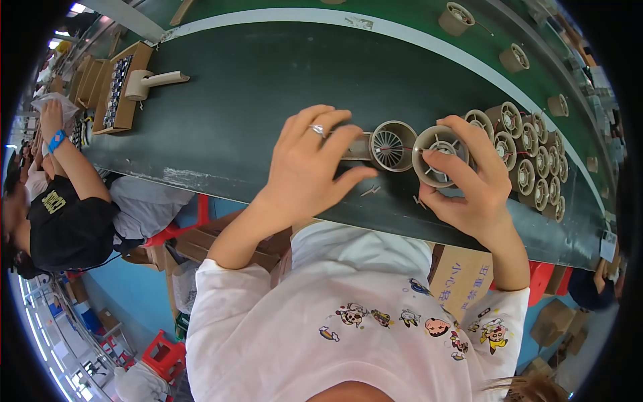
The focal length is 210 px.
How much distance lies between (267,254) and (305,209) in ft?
1.591

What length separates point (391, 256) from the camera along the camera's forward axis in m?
0.375

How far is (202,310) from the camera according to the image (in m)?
0.214

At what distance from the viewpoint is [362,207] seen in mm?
276

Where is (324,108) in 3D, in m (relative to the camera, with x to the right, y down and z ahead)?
(0.007, -0.103, 0.193)

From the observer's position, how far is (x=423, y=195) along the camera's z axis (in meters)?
0.181

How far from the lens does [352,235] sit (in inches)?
16.37

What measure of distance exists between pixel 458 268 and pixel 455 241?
48.5 cm

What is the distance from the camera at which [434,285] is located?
62.2 centimetres

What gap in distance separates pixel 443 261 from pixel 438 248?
5.0cm

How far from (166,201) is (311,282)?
64.6cm

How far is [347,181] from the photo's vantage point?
20.6 cm

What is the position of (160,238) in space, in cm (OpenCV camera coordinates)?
(-68.7, 13.0, 70.2)

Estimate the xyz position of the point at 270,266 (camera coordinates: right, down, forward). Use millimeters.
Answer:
(-138, 166, 572)

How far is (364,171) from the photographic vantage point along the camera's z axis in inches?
8.16

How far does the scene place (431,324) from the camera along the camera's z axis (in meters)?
0.197

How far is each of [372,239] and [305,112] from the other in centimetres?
28.3
